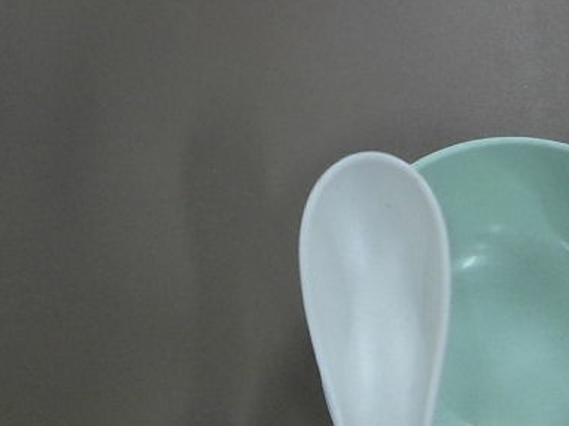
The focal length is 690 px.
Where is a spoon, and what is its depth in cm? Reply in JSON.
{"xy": [373, 315], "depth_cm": 17.2}
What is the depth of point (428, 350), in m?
0.165
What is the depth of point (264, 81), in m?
0.307
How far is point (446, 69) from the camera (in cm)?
31.3
